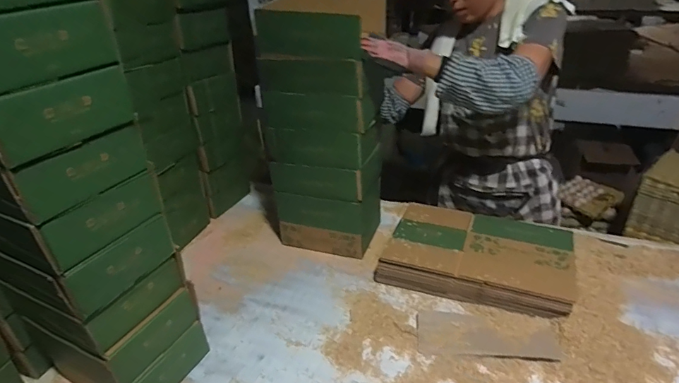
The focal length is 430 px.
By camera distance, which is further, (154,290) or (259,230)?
(259,230)

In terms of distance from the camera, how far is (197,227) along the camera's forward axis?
131.1 centimetres

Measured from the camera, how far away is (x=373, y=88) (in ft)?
3.392

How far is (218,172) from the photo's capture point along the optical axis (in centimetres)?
135.1

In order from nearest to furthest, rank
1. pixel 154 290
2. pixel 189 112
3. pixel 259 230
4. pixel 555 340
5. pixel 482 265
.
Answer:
1. pixel 154 290
2. pixel 555 340
3. pixel 482 265
4. pixel 189 112
5. pixel 259 230

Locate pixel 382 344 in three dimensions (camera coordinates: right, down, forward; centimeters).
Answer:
(9.4, 33.2, 93.5)

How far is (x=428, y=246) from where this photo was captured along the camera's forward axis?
1.098 m

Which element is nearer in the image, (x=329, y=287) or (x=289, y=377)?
(x=289, y=377)

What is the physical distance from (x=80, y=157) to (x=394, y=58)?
63.5 centimetres

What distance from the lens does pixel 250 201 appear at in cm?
149.5

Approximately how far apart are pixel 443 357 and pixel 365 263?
0.343 m

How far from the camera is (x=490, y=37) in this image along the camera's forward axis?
3.739 ft

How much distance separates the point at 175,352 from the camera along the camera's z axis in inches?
33.86

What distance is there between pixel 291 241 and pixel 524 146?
699 mm

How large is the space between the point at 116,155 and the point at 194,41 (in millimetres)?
603

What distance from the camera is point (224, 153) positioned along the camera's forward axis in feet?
4.389

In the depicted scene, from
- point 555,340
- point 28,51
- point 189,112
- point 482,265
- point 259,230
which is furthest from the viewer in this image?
point 259,230

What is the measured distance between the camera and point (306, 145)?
1098mm

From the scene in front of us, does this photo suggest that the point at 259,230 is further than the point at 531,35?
Yes

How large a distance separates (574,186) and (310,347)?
209.4 cm

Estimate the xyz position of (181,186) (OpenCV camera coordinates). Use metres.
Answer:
(-0.450, -0.013, 1.228)

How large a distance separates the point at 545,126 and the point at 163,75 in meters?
1.030

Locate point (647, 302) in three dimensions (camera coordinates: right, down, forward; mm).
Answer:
(733, 264, 1024)
